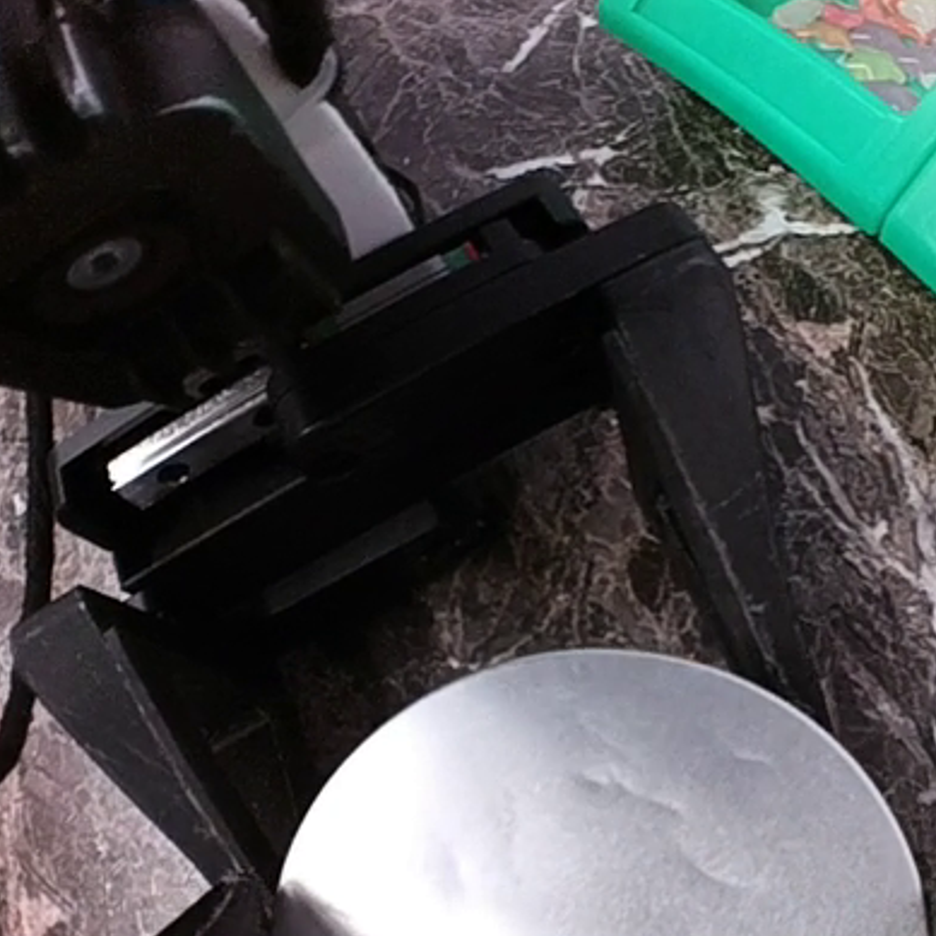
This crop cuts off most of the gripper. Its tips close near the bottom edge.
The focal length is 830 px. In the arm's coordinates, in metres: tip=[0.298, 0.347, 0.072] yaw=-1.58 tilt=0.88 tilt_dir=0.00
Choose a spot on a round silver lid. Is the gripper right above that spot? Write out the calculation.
Round silver lid: pixel (600, 869)
Spot straight below the gripper: (593, 931)
Gap right in the picture: about 0.001 m
Gap up in the picture: about 0.008 m
Picture right, in the arm's axes = (cos(yaw), sin(yaw)) = (cos(-1.58), sin(-1.58)) = (-0.009, -1.000)
Picture up, in the arm's axes = (-sin(yaw), cos(yaw)) = (1.000, -0.009)
Move = gap right * picture right + gap up * picture up = 0.001 * (-0.009, -1.000) + 0.008 * (1.000, -0.009) = (0.008, -0.001) m
Target = tip + move = (0.298, 0.347) + (0.008, -0.001) = (0.306, 0.346) m
Length of the move = sqrt(0.008^2 + (-0.001)^2) = 0.008 m
Lined up (within 0.02 m)? 0.008 < 0.02, so yes
